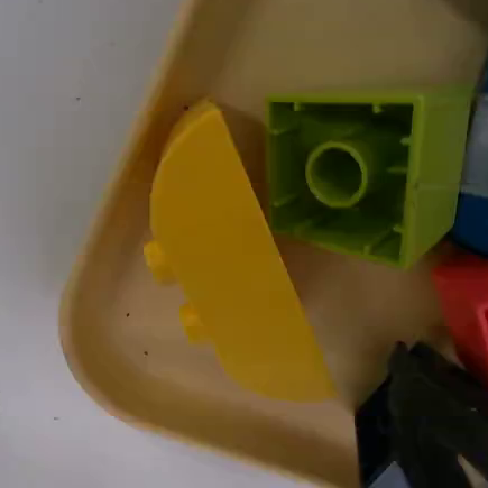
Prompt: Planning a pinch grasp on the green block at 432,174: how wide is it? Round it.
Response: 0.04 metres.

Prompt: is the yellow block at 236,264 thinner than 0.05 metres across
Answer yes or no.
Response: Yes.

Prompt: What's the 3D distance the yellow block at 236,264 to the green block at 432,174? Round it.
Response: 0.04 metres.

